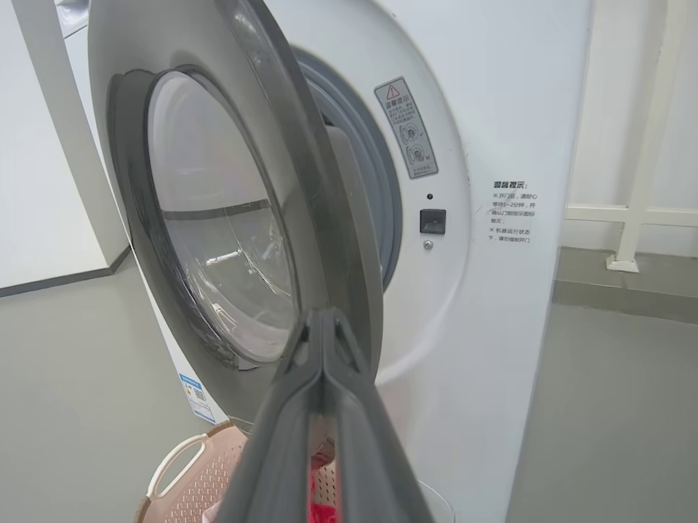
The surface at (36, 131) is at a depth of 58.7 inches.
In the depth comparison of the surface at (590, 380) and the surface at (653, 296), the closer one is the surface at (590, 380).
The camera sees the surface at (352, 221) at a depth of 7.3 inches.
In terms of distance to the camera, between the surface at (594, 360) and the surface at (66, 371) the larger belongs to the surface at (66, 371).
The surface at (682, 165) has a depth from the camera of 39.0 inches.
